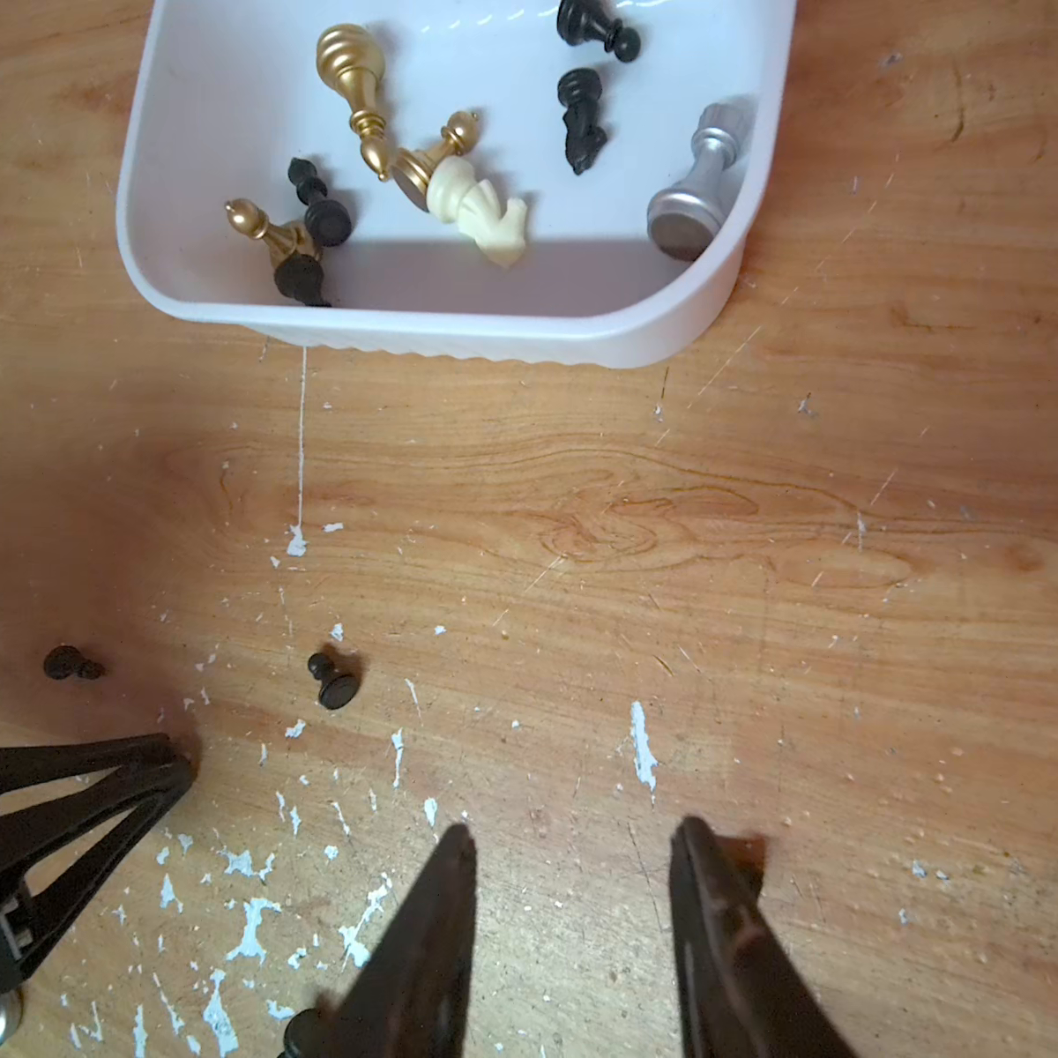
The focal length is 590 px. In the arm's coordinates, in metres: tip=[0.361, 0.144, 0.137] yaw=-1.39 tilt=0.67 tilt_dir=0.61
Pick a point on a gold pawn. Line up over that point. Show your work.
Gold pawn: pixel (411, 167)
Spot straight below the gripper: (689, 718)
Offset right in the picture ≈ -0.104 m
Offset up in the picture ≈ 0.201 m
Picture right, in the arm's axes = (cos(yaw), sin(yaw)) = (cos(-1.39), sin(-1.39)) = (0.180, -0.984)
Picture up, in the arm's axes = (-sin(yaw), cos(yaw)) = (0.984, 0.180)
Move = offset right × picture right + offset up × picture up = -0.104 × (0.180, -0.984) + 0.201 × (0.984, 0.180) = (0.179, 0.139) m
Goal = tip + move = (0.361, 0.144) + (0.179, 0.139) = (0.540, 0.283) m
Distance to move = √(0.179² + 0.139²) = 0.227 m
Lined up before the move (within 0.02 m)? 0.227 ≥ 0.02, so no
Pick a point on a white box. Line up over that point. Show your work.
White box: pixel (234, 104)
Spot straight below the gripper: (689, 718)
Offset right in the picture ≈ -0.188 m
Offset up in the picture ≈ 0.240 m
Picture right, in the arm's axes = (cos(yaw), sin(yaw)) = (cos(-1.39), sin(-1.39)) = (0.180, -0.984)
Picture up, in the arm's axes = (-sin(yaw), cos(yaw)) = (0.984, 0.180)
Move = offset right × picture right + offset up × picture up = -0.188 × (0.180, -0.984) + 0.240 × (0.984, 0.180) = (0.202, 0.228) m
Goal = tip + move = (0.361, 0.144) + (0.202, 0.228) = (0.563, 0.372) m
Distance to move = √(0.202² + 0.228²) = 0.305 m
Lined up before the move (within 0.02 m)? 0.305 ≥ 0.02, so no
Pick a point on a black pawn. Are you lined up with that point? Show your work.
Black pawn: pixel (328, 222)
Spot straight below the gripper: (689, 718)
Offset right in the picture ≈ -0.152 m
Offset up in the picture ≈ 0.192 m
Picture right, in the arm's axes = (cos(yaw), sin(yaw)) = (cos(-1.39), sin(-1.39)) = (0.180, -0.984)
Picture up, in the arm's axes = (-sin(yaw), cos(yaw)) = (0.984, 0.180)
Move = offset right × picture right + offset up × picture up = -0.152 × (0.180, -0.984) + 0.192 × (0.984, 0.180) = (0.162, 0.184) m
Goal = tip + move = (0.361, 0.144) + (0.162, 0.184) = (0.523, 0.328) m
Distance to move = √(0.162² + 0.184²) = 0.245 m
Lined up (within 0.02 m)? 0.245 ≥ 0.02, so no
